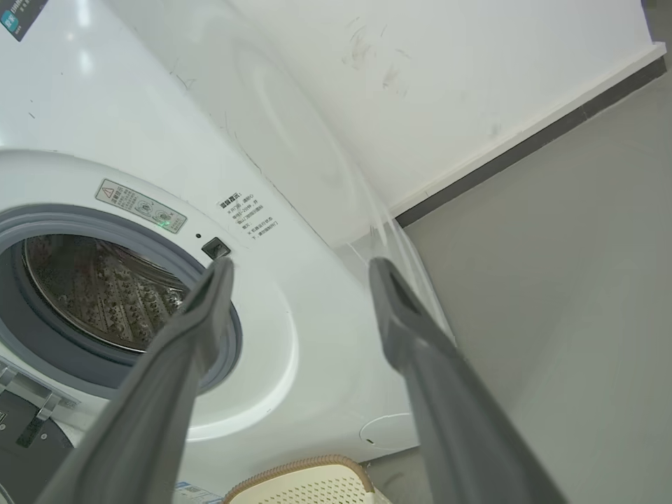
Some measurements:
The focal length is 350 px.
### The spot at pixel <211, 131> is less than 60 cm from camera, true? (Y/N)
Y

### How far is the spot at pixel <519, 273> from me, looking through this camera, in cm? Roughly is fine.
~70 cm

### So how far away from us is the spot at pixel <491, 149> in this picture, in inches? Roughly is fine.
~35 in

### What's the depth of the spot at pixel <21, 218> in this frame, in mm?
~305 mm

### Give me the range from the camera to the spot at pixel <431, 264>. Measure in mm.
~870 mm

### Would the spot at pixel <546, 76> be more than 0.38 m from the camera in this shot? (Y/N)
Y

